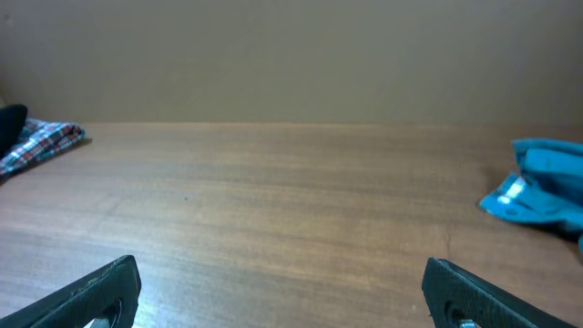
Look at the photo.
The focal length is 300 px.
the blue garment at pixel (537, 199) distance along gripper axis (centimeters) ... 21
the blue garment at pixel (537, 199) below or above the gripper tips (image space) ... above
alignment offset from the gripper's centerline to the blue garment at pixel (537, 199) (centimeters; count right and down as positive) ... +28, +10
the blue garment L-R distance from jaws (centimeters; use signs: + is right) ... +28
